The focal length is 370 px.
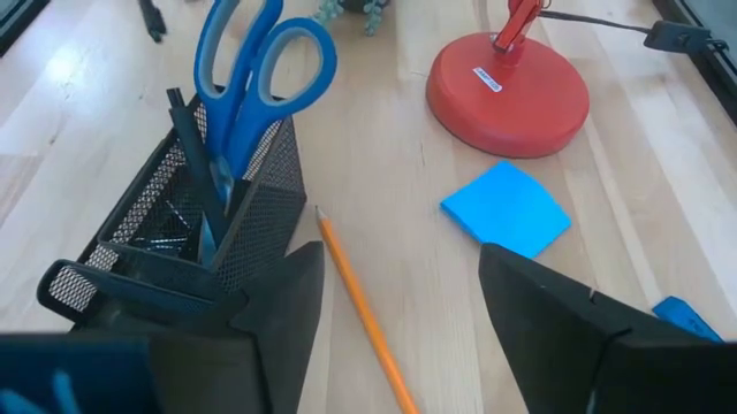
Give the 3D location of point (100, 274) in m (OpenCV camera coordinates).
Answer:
(-0.142, 0.036, 0.198)

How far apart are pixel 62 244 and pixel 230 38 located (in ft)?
0.829

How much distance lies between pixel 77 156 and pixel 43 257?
0.088 metres

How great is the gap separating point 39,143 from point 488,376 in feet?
1.258

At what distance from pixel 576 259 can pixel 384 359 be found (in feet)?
0.539

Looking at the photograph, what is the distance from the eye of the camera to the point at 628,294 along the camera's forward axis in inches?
10.53

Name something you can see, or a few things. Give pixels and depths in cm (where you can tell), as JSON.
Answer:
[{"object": "low black mesh tray", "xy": [174, 235]}, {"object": "orange pencil", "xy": [363, 311], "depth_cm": 24.6}, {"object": "blue eraser", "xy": [685, 313], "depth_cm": 25.6}]

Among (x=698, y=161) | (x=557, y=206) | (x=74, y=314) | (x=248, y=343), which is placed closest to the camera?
(x=248, y=343)

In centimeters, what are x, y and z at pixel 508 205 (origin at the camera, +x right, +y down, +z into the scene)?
(11.2, -0.1, 29.6)

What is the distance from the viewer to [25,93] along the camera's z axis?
329 millimetres

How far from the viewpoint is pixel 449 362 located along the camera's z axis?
0.237 meters

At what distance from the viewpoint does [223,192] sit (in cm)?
20.7

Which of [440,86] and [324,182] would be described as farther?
[440,86]

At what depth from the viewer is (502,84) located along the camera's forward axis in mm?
342

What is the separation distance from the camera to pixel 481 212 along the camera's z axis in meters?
0.291

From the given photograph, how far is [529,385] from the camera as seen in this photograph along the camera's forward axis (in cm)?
8.1

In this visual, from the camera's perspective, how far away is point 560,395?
6.9 centimetres
